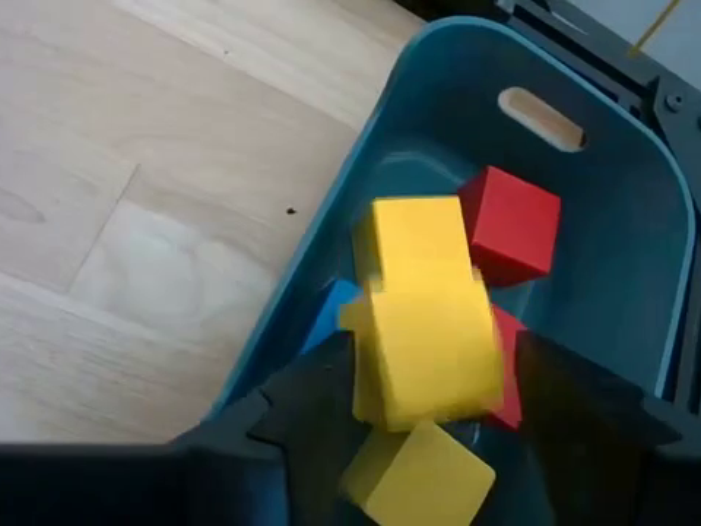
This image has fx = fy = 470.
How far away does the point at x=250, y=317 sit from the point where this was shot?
15.6 cm

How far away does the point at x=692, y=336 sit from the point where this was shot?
18.1 cm

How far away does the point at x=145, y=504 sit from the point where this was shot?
3.9 cm

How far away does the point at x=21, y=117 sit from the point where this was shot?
15.2 cm

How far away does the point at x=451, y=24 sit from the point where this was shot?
12.6 cm

